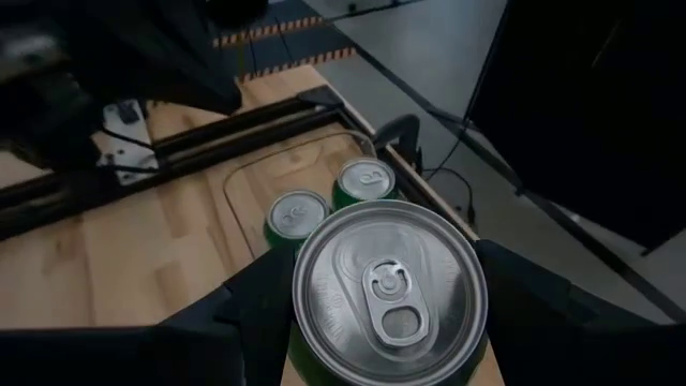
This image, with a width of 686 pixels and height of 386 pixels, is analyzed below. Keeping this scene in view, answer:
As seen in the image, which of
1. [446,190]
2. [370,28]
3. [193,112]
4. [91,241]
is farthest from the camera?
[370,28]

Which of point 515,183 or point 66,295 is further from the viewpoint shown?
point 515,183

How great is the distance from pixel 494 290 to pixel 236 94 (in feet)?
0.461

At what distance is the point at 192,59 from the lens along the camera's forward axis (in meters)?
0.165

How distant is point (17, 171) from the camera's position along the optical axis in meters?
0.481

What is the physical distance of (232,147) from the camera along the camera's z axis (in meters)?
0.516

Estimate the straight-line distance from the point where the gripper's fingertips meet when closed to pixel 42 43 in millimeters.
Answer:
181

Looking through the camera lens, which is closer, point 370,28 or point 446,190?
point 446,190

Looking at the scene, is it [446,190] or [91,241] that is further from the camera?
[446,190]

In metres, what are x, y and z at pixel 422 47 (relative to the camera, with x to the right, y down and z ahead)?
(0.529, -1.056, 2.490)

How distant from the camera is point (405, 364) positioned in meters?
0.086

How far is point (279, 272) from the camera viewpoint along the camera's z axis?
81 millimetres

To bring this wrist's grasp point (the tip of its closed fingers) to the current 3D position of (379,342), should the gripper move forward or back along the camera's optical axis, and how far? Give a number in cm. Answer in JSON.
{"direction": "back", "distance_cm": 2.1}

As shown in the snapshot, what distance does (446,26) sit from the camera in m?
2.718

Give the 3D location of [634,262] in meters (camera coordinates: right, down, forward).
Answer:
(1.157, 0.273, 1.400)

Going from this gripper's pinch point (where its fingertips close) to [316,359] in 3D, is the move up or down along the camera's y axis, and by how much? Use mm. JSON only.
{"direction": "down", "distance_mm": 23}

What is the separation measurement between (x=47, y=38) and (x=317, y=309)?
178 millimetres

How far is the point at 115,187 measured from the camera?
0.456 meters

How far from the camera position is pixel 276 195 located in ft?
1.562

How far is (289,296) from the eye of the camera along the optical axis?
86mm

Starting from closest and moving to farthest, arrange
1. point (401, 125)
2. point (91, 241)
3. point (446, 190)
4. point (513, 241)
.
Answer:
point (91, 241), point (401, 125), point (513, 241), point (446, 190)

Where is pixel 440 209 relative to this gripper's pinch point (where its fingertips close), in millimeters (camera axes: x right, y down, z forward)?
(106, 0, 339)

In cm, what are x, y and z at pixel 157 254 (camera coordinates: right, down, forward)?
(-23.0, 7.1, 41.4)

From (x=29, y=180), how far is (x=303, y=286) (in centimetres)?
55.1

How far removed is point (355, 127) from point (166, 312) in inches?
14.29

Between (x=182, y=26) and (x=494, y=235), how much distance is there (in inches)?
58.73

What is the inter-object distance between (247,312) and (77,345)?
0.030 meters
